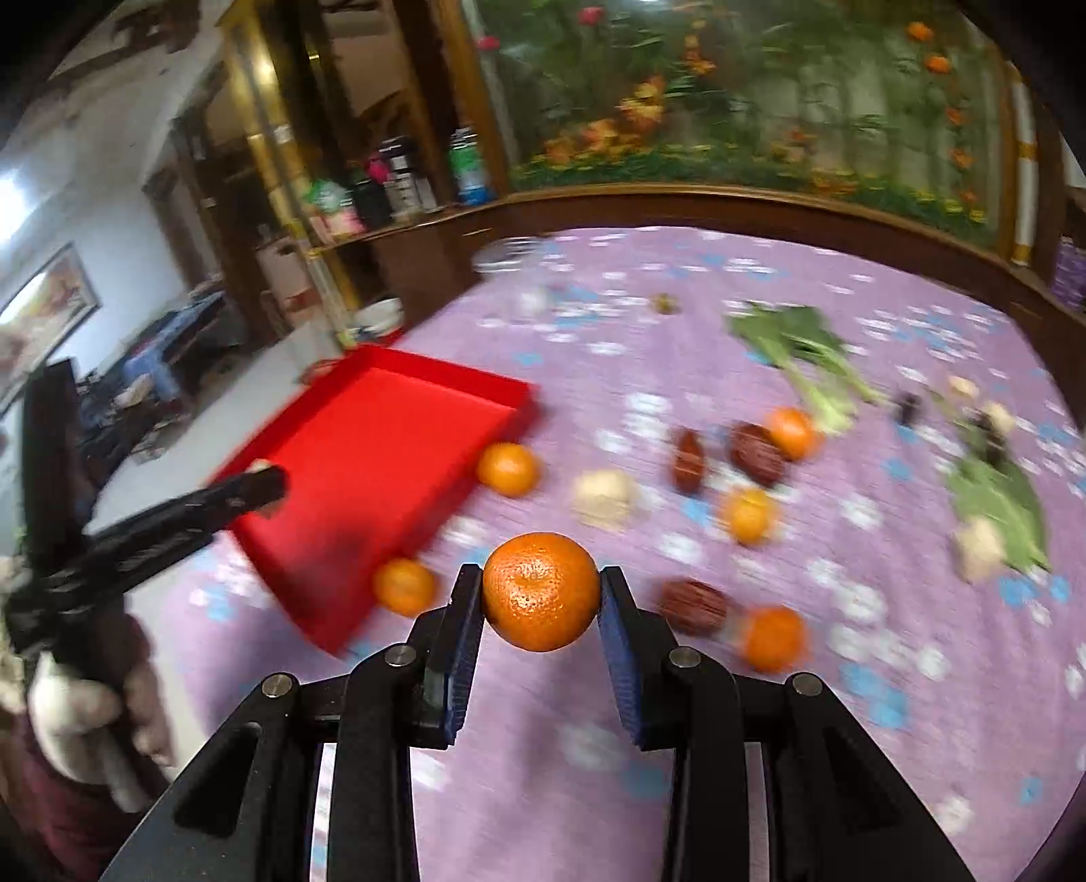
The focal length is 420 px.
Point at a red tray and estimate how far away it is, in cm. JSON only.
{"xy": [379, 448], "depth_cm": 34.2}
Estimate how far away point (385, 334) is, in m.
1.80
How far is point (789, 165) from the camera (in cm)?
82.2
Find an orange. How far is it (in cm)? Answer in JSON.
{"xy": [541, 583], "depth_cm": 10.8}
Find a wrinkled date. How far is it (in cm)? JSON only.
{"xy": [755, 454], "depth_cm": 23.4}
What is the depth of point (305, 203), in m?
1.52
